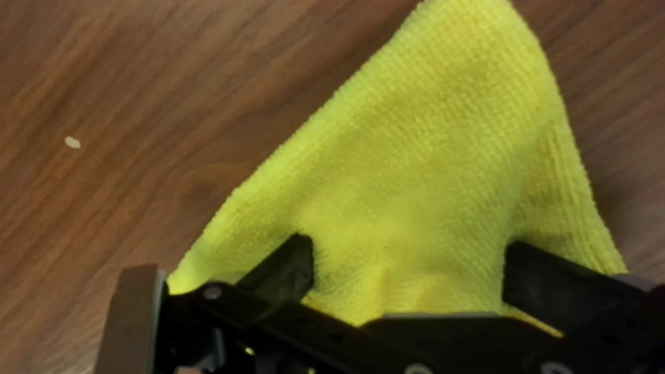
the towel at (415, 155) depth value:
12.7 centimeters
